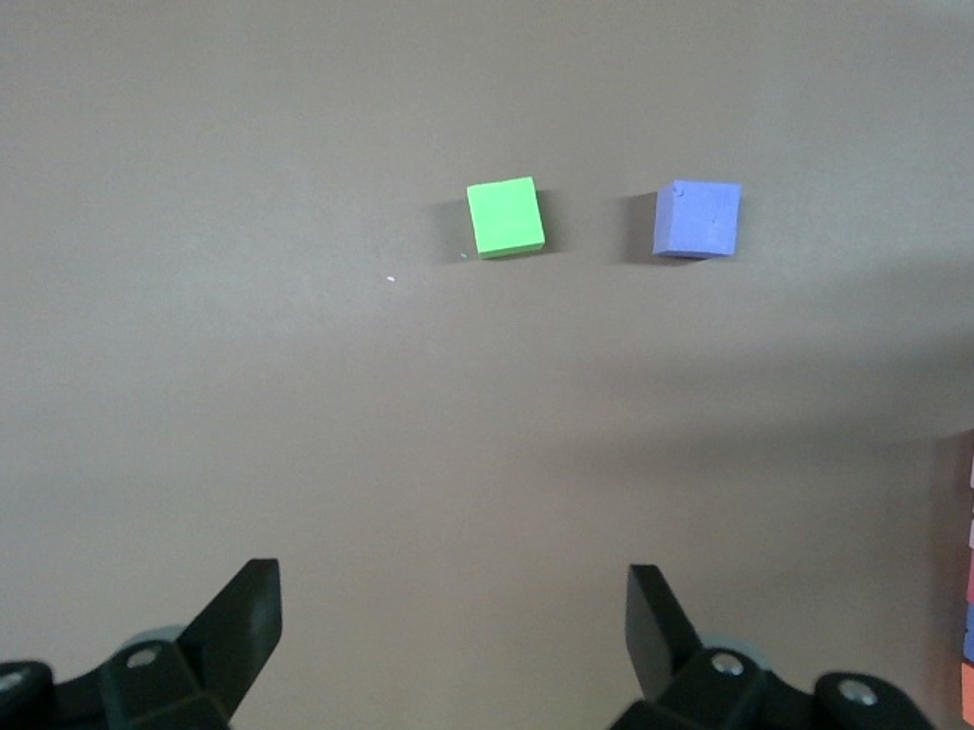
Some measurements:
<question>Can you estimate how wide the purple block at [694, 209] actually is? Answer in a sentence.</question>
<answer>My estimate is 70 mm.</answer>
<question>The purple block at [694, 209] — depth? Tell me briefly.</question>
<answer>Roughly 529 mm.</answer>
